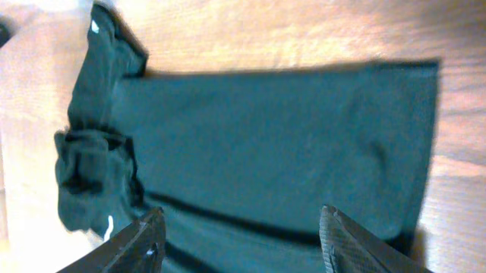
end effector tip to the black fabric at (238, 149) distance ... 18.4 centimeters.
